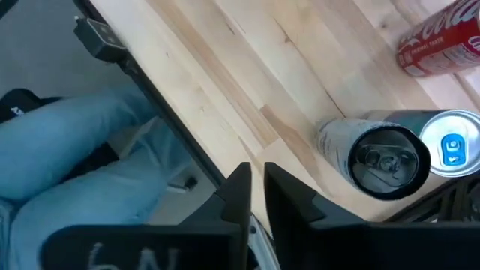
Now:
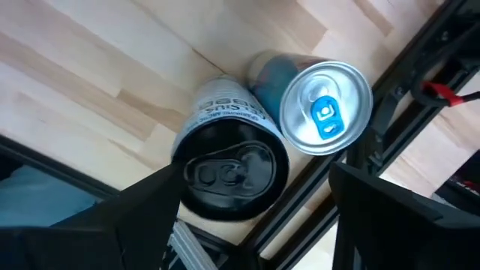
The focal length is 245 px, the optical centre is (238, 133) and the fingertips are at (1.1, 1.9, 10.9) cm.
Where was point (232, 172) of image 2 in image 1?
[389, 163]
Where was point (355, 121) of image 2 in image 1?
[477, 158]
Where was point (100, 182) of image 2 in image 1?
[218, 170]
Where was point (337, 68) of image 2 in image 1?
[464, 116]
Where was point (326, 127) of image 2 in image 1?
[451, 157]
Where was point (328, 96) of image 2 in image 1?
[457, 134]
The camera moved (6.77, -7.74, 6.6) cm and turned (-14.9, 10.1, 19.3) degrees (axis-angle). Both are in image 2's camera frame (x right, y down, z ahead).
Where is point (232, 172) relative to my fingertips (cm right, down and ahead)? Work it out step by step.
In image 1: (389, 163)
Lens distortion: small
With the camera's turn undone = (389, 163) rotated by (14.9, -10.1, -19.3) degrees = (329, 58)
Shift in y = 58 - 172 = -114 px
Pixels from centre = 58 - 133 = -75 px
Depth = (focal length * move down - pixels from centre * move ahead) / shift = (245 * (-7.74) - (-75) * 6.6) / (-114) = (-1896.3 - (-495)) / (-114) = -1401.3 / (-114) = 12.3 cm
Right of the camera = (x - centre x) * depth / focal length = (232 - 238) * 12.3 / 245 = -0.3 cm
Down from the camera = (y - centre y) * depth / focal length = (172 - 133) * 12.3 / 245 = 2.0 cm
From the fingertips = (right, down, depth) - fingertips = (-0.3, 2.0, 12.3) - (1.1, 1.9, 10.9) = (-1.4, 0.1, 1.4) cm
Between the fingers? maybe
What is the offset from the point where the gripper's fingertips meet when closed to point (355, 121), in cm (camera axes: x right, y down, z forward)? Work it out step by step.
In image 1: (477, 158)
Lens distortion: small
With the camera's turn undone = (477, 158) rotated by (14.9, -10.1, -19.3) degrees = (399, 29)
Shift in y = 29 - 121 = -92 px
Pixels from centre = 29 - 133 = -104 px
Depth = (focal length * move down - pixels from centre * move ahead) / shift = (245 * (-7.74) - (-104) * 6.6) / (-92) = (-1896.3 - (-686.4)) / (-92) = -1209.9 / (-92) = 13.2 cm
Right of the camera = (x - centre x) * depth / focal length = (355 - 238) * 13.2 / 245 = 6.3 cm
Down from the camera = (y - centre y) * depth / focal length = (121 - 133) * 13.2 / 245 = -0.6 cm
From the fingertips = (right, down, depth) - fingertips = (6.3, -0.6, 13.2) - (1.1, 1.9, 10.9) = (5.2, -2.5, 2.3) cm
Between the fingers? no
